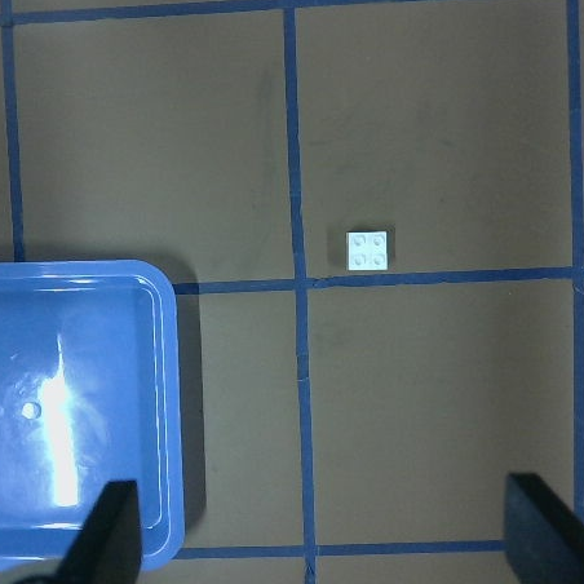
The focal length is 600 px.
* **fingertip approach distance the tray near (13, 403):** 14 in
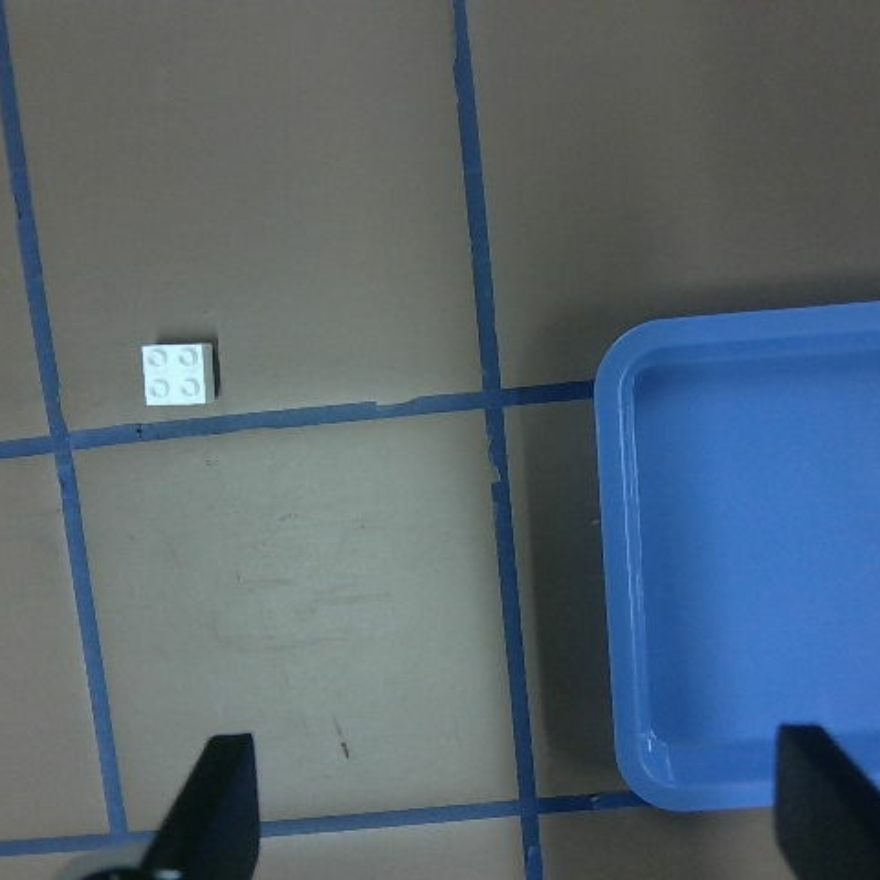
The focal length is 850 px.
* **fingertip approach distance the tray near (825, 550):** 12 in
